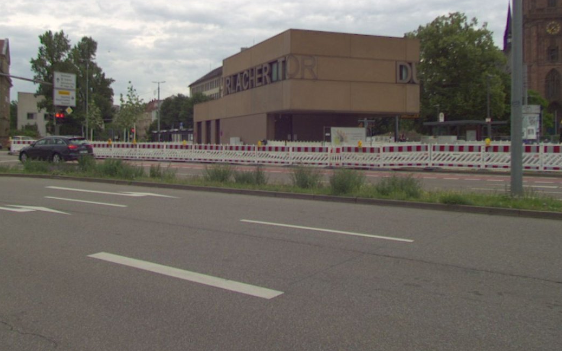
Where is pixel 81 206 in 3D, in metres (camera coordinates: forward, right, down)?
(11.15, -4.21, 0.64)

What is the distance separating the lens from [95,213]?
10.1m

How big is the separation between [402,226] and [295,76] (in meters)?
23.7

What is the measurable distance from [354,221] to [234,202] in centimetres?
332

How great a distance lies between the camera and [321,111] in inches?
1279

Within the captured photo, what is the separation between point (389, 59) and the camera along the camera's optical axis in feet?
112

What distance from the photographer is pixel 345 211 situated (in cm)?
1032

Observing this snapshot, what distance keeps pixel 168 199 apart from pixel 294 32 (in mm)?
21391

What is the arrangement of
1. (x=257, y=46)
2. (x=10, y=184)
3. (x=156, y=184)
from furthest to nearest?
(x=257, y=46) > (x=10, y=184) > (x=156, y=184)

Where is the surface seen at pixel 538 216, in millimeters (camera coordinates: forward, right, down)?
(9363, 4158, 634)

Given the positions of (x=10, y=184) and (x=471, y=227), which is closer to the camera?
(x=471, y=227)

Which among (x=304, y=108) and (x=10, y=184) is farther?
(x=304, y=108)

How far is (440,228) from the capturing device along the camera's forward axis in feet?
27.6

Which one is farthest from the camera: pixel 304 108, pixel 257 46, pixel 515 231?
pixel 257 46

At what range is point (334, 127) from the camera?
36.9 m

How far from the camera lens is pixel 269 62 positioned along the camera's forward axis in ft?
112

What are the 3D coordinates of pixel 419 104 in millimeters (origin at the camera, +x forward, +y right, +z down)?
(35330, 8780, -4421)

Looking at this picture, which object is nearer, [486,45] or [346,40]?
[346,40]

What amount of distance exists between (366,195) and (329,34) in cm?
2263

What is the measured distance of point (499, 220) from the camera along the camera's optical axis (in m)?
9.14

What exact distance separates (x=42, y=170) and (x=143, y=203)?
363 inches

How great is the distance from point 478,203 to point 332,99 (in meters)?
23.0

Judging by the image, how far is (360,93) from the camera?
33483mm
